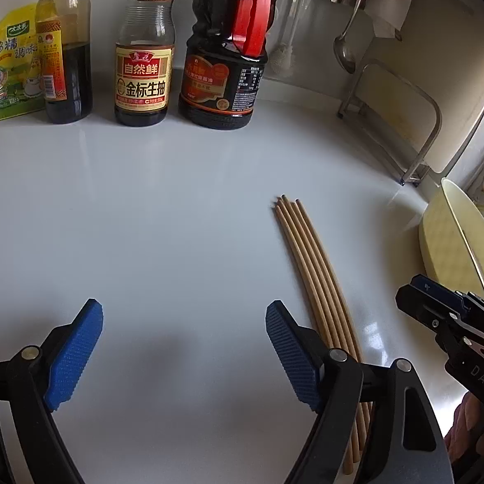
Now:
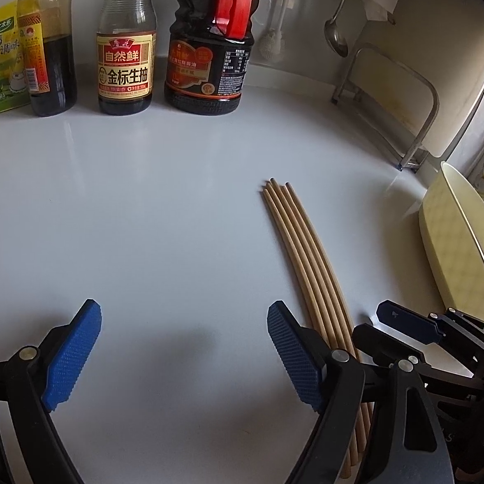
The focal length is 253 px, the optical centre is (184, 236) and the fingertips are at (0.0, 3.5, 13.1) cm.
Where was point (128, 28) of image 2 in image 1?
[148, 40]
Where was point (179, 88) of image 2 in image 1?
[195, 102]
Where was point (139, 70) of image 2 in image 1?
[157, 84]
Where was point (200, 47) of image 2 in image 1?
[217, 64]
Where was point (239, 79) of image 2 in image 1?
[252, 95]
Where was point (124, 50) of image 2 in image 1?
[144, 63]
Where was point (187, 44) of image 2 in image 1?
[204, 60]
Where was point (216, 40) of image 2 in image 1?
[233, 57]
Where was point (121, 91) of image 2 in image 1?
[139, 104]
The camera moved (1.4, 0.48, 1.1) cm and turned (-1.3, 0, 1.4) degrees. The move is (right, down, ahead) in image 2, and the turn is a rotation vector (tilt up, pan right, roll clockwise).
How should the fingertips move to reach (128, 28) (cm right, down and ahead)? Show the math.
Same point in image 1: (148, 40)
Lens distortion: too large to triangulate
Depth ≈ 18.2 cm
Right of the camera ≈ -5.5 cm
Down from the camera ≈ -20.6 cm
Offset = (right, down, depth) - fingertips = (-5.5, -20.6, 18.2) - (0.0, 3.5, 13.1) = (-5.5, -24.1, 5.1) cm
Between the fingers? no
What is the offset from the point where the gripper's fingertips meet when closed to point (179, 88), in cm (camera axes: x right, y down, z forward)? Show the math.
Same point in image 1: (195, 102)
Lens distortion: large, but it mostly cancels out here
Corrected for the turn = (195, 102) rotated by (1.3, 0, -1.4) degrees = (192, 94)
Shift in x = 192 - 179 = 13 px
Pixels from centre = 192 - 184 = 8 px
Depth = (focal length × move right - pixels from centre × move ahead) / shift = (253 × 1.4 - 8 × 1.1) / 13 = (354.2 - 8.8) / 13 = 345.4 / 13 = 26.6 cm
Right of the camera ≈ -0.6 cm
Down from the camera ≈ -17.9 cm
Offset = (right, down, depth) - fingertips = (-0.6, -17.9, 26.6) - (0.0, 3.5, 13.1) = (-0.6, -21.4, 13.5) cm
Between the fingers? no
